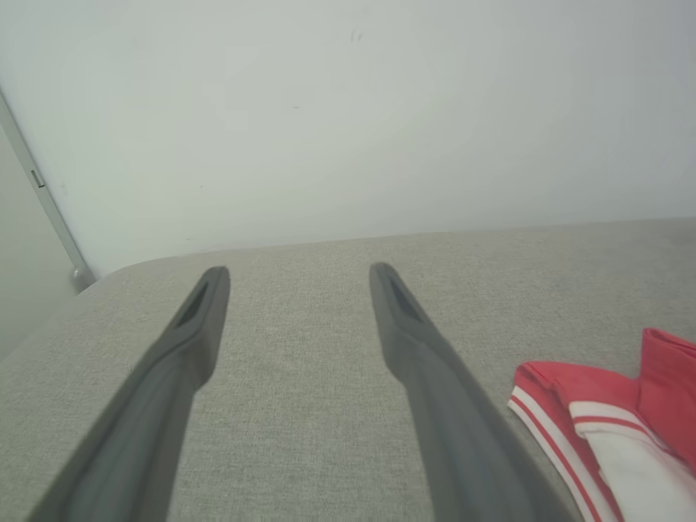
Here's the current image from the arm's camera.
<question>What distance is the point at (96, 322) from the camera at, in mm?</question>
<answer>368 mm.</answer>
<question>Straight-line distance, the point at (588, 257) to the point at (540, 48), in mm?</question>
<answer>351 mm.</answer>
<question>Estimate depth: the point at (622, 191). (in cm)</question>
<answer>63.1 cm.</answer>
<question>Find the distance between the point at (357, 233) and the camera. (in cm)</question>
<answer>69.6 cm.</answer>
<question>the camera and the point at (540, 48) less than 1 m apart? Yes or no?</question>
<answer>Yes.</answer>
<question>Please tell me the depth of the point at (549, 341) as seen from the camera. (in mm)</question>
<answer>279 mm.</answer>
